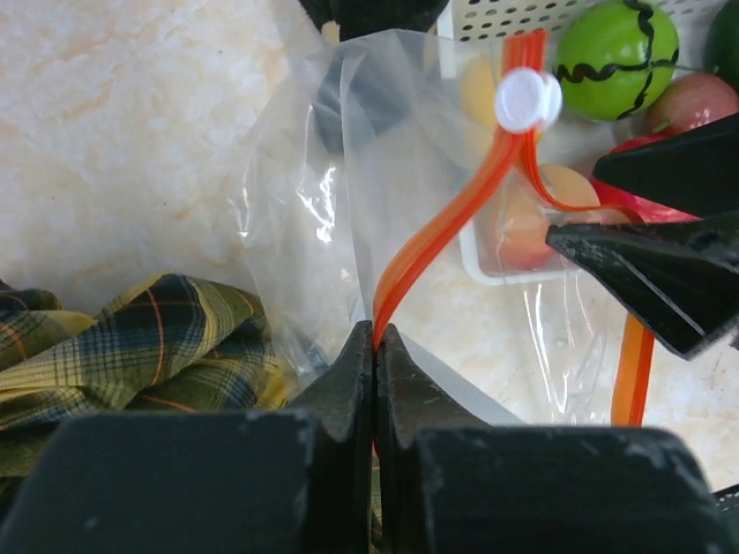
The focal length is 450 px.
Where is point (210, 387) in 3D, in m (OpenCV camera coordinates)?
(-0.103, 0.069, 0.281)

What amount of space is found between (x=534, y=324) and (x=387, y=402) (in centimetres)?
33.0

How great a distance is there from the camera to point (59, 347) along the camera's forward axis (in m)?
0.209

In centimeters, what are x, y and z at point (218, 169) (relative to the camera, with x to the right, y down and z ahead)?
(-13.9, -9.6, 39.9)

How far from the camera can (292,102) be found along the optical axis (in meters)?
0.392

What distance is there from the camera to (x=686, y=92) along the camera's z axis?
327 mm

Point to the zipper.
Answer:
(443, 226)

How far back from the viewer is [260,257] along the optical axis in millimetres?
395

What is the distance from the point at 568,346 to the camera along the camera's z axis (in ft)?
1.261

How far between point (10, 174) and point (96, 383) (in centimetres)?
31.2

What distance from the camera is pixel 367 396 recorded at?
0.087 meters

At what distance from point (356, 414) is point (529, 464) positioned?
4.8cm

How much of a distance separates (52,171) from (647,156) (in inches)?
18.39

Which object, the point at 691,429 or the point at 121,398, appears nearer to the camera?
the point at 121,398

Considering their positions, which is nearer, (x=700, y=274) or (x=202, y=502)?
(x=202, y=502)

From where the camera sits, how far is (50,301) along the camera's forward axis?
0.265m

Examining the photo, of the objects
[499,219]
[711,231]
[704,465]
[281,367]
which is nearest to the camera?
[711,231]

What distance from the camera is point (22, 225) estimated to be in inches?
16.04
